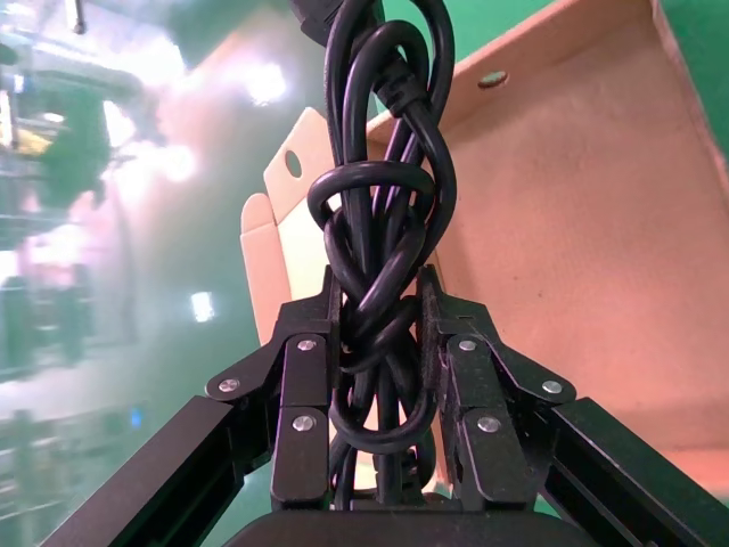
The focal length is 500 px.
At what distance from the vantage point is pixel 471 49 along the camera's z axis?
339 mm

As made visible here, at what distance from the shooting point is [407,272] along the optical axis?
0.14m

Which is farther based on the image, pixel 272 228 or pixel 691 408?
pixel 272 228

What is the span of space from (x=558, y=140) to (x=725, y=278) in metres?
0.12

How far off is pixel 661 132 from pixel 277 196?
1.061 feet

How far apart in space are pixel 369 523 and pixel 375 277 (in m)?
0.08

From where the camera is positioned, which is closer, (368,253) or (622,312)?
(368,253)

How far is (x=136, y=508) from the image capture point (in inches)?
3.03

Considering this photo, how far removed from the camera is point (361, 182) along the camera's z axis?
13.4cm

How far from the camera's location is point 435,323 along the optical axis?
0.13m

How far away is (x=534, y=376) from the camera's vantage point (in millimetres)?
115

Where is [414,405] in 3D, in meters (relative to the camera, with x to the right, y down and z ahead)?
(0.015, 0.040, 0.149)

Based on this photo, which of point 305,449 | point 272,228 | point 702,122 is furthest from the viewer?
point 272,228

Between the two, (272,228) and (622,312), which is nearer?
(622,312)

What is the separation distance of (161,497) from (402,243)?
0.09m

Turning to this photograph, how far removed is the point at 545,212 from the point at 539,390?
8.70 inches

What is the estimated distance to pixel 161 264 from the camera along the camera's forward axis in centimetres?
166.6

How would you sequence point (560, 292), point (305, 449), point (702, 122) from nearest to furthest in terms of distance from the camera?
1. point (305, 449)
2. point (702, 122)
3. point (560, 292)

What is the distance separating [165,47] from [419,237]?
1807 millimetres

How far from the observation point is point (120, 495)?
0.261 ft

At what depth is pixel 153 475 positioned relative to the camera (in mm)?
83

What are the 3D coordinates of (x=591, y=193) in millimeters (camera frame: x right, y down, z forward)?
(132, -47, 291)

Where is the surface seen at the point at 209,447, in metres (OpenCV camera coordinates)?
(-0.030, 0.033, 0.093)
